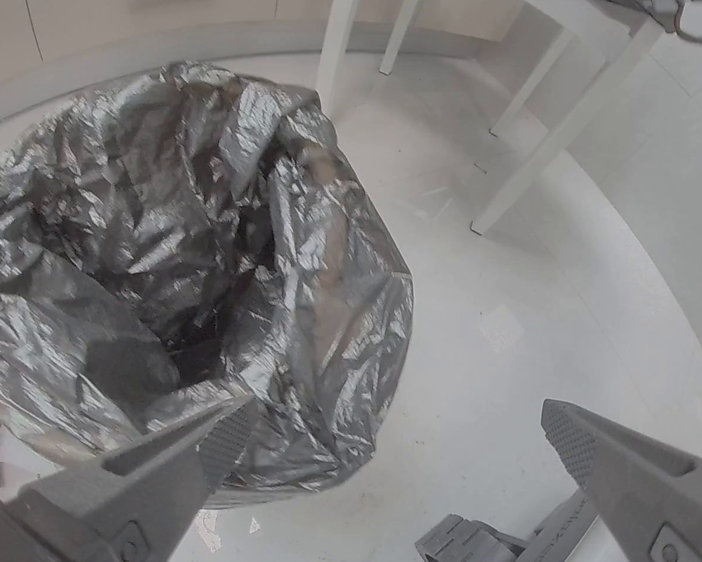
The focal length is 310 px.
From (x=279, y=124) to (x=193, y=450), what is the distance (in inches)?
6.60

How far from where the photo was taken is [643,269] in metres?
0.631

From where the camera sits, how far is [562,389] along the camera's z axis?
16.65 inches

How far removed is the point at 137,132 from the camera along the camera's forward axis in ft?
0.531

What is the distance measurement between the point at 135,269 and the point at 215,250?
59 millimetres

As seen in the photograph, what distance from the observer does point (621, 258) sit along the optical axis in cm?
61.8

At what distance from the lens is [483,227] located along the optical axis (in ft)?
1.657

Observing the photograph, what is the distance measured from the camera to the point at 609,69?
8.59 inches

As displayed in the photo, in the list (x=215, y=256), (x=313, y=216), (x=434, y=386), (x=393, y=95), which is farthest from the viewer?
(x=393, y=95)

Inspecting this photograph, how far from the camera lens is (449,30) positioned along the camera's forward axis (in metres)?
0.678

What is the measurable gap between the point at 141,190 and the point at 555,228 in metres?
0.736

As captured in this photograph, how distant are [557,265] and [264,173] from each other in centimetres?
60.0

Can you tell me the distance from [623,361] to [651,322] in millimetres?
216

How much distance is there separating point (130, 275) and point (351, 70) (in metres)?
0.717

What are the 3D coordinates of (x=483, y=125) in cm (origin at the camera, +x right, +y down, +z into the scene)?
(34.6, -41.6, 69.7)

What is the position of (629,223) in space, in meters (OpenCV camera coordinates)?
(0.857, -0.166, 0.694)

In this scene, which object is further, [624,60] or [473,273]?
[473,273]

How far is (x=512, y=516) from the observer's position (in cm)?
32.2

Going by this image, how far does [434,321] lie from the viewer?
425mm

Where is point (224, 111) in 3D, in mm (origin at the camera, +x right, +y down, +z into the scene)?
(-87, -110, 179)

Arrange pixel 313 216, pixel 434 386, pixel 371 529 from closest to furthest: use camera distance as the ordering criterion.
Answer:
pixel 313 216 → pixel 371 529 → pixel 434 386
